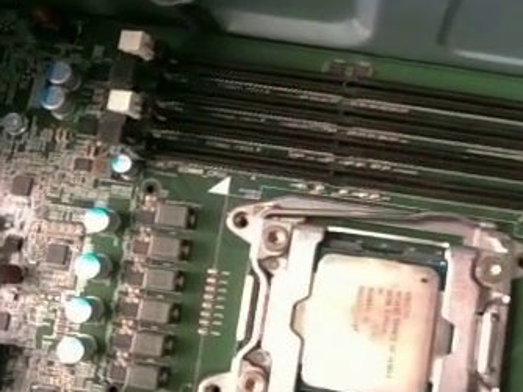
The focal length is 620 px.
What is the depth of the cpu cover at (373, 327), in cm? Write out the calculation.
Physical size ≈ 8.4 cm
Edge pixels: (240, 312), (503, 343)
Apparent size = sqrt((503 - 240)^2 + (343 - 312)^2) = 265 px
Depth = focal length * physical size / apparent size = 620 * 8.4 / 265 = 19.7 cm
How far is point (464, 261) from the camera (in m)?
0.196
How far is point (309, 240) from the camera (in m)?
0.196
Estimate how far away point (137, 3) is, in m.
0.203
